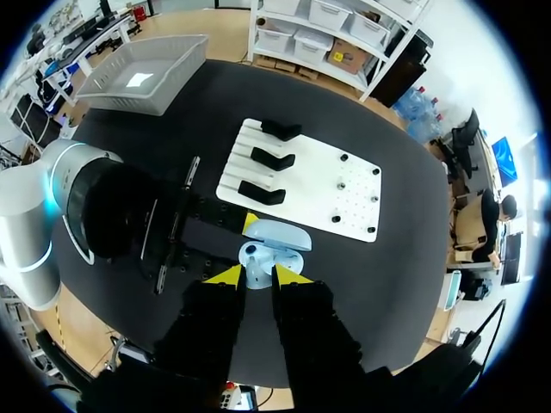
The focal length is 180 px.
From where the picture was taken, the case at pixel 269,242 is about 12.7 centimeters away.
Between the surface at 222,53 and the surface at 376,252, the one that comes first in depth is the surface at 376,252.
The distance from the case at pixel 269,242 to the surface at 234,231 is 2.9 centimeters.
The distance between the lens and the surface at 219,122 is 31.4 centimeters.
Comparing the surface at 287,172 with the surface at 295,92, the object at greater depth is the surface at 295,92.
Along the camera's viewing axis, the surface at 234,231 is 13.8 centimeters out.
